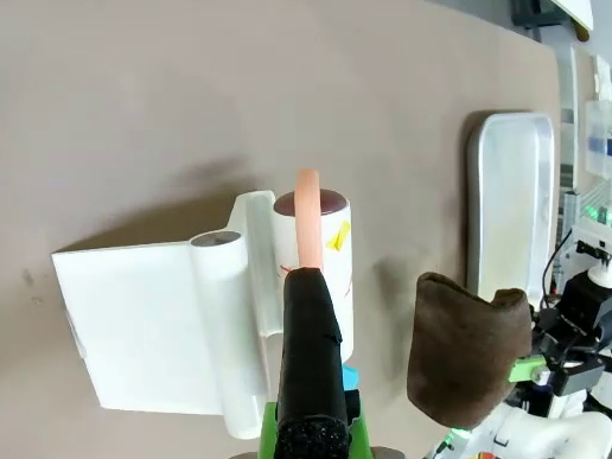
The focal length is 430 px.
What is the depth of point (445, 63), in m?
0.389
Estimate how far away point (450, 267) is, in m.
0.479
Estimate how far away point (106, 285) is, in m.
0.213
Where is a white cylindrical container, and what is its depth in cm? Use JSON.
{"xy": [220, 252], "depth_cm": 17.9}
